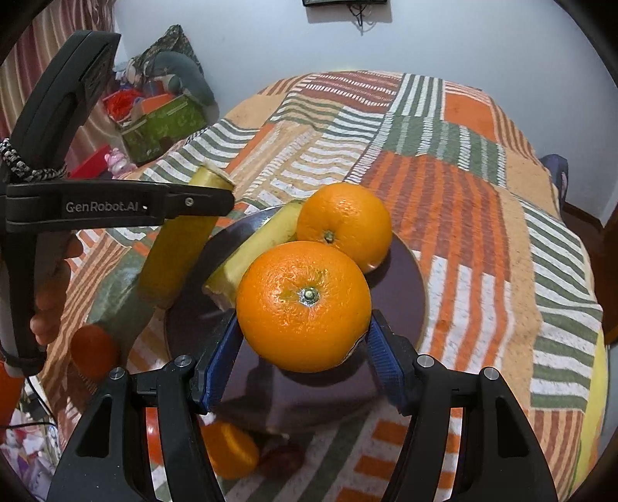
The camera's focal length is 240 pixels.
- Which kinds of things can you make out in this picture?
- Oranges, a dark plate, yellow items, reddish round items, a gripper, a patterned cover
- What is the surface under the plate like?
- It is covered with a patchwork-style fabric with orange, green and white stripes.
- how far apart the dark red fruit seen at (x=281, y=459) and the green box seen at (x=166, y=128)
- 1570 mm.
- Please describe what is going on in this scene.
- A black gripper with blue fingertips is holding an orange above a dark round plate, which has another orange and a long yellowish item on it. A hand is at the left, and more round fruit-like items lie around the plate on a striped patchwork cover. A pile of assorted colourful things sits in the background near a pale wall.
